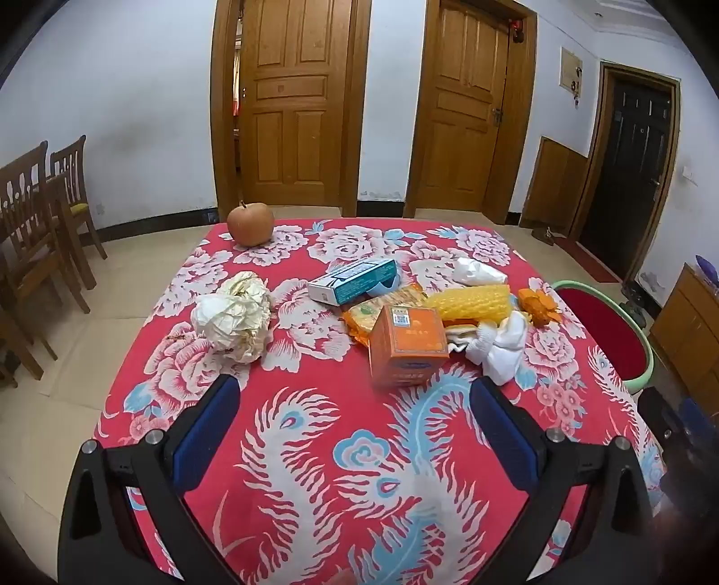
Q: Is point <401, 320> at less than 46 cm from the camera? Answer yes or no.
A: Yes
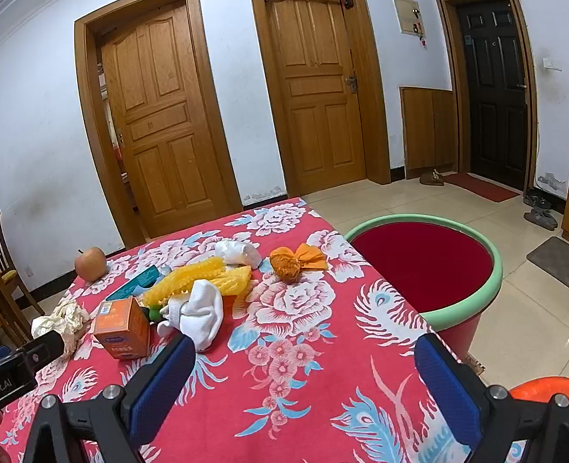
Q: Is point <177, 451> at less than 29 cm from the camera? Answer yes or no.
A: Yes
